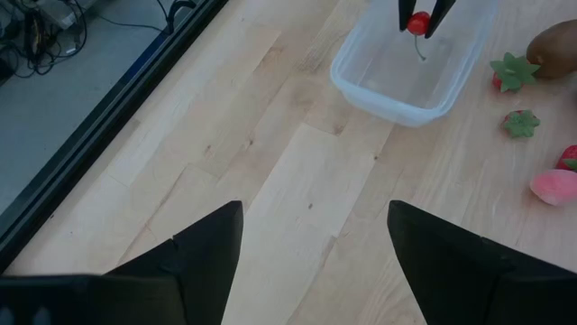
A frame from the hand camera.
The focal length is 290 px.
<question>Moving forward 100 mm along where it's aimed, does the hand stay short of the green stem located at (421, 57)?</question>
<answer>Yes.</answer>
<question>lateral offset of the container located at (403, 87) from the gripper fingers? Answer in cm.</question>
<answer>Right 12 cm.</answer>
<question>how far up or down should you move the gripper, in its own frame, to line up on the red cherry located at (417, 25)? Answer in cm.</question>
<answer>Up 9 cm.</answer>
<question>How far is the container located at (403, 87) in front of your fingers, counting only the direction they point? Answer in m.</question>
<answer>0.25 m.</answer>
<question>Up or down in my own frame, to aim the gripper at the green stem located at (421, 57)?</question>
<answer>Up.</answer>
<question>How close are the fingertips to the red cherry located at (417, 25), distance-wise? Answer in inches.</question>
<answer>12 in.</answer>
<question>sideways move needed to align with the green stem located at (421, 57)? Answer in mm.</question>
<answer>Right 144 mm.</answer>
